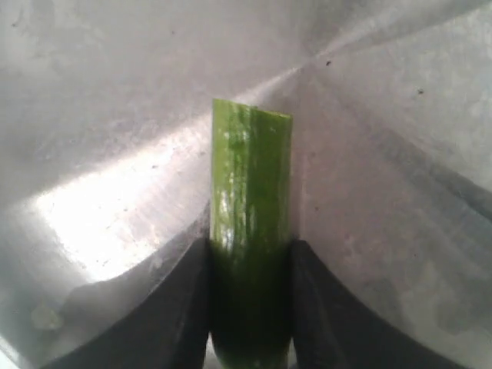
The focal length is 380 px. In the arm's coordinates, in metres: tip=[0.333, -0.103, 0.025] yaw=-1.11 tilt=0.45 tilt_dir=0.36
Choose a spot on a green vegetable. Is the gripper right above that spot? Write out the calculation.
Green vegetable: pixel (251, 177)
Spot straight below the gripper: (250, 268)
Offset right in the image ≈ -0.001 m
Offset up in the image ≈ 0.027 m
Image right, in the arm's axes = (cos(yaw), sin(yaw)) = (cos(-1.11), sin(-1.11)) = (0.445, -0.896)
Image up, in the arm's axes = (-sin(yaw), cos(yaw)) = (0.896, 0.445)
Move = offset right × image right + offset up × image up = -0.001 × (0.445, -0.896) + 0.027 × (0.896, 0.445) = (0.024, 0.013) m
Target = tip + move = (0.333, -0.103) + (0.024, 0.013) = (0.357, -0.090) m
Length of the move = √(0.024² + 0.013²) = 0.027 m
Lined up (within 0.02 m)? 0.027 ≥ 0.02, so no
